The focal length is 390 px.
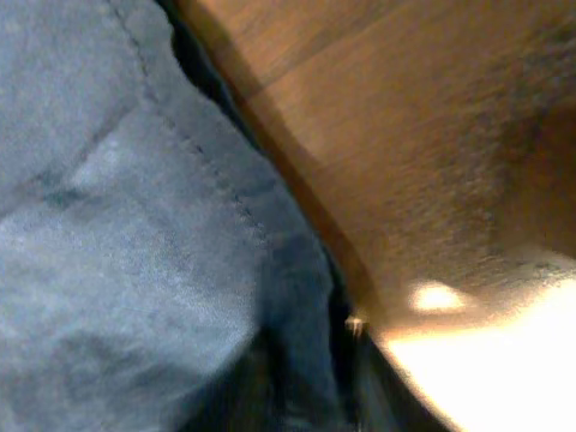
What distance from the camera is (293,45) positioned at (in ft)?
0.225

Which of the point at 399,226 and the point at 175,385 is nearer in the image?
the point at 399,226

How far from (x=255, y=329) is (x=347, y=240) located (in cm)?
3.7

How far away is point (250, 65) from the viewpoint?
0.243 ft

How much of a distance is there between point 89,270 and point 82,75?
6.5 centimetres

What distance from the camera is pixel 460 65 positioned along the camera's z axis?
0.059m

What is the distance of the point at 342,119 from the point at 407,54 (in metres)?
0.016

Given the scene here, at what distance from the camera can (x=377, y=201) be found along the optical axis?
0.077 meters

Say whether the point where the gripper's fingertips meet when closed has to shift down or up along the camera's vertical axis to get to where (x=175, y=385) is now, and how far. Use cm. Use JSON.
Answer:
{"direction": "down", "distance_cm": 2.2}

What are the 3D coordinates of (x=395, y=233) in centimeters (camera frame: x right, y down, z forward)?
(2.2, 0.4, 7.9)

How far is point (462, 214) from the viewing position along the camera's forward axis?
0.070 meters

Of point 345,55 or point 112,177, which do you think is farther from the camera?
point 112,177

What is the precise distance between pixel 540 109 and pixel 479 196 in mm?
17

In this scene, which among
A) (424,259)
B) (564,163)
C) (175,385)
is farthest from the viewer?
(175,385)

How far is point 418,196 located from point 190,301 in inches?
2.79

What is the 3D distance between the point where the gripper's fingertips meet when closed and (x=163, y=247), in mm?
48

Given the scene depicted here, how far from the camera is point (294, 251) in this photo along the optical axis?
0.091 meters

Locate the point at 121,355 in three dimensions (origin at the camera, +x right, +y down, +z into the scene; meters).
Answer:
(-0.059, 0.050, 0.142)

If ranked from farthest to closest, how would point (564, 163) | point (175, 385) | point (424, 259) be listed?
point (175, 385)
point (424, 259)
point (564, 163)

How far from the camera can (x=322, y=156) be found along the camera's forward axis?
0.077m

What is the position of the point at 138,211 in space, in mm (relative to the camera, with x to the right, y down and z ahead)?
(-40, -1, 106)

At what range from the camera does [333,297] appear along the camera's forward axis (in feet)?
0.299

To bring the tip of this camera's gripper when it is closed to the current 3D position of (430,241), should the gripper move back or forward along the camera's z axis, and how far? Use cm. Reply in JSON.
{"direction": "back", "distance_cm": 1.9}

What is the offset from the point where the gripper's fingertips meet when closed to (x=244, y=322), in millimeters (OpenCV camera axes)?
(-16, -6, 9)

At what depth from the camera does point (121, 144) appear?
9.7 cm

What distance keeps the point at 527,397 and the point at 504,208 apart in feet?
0.164
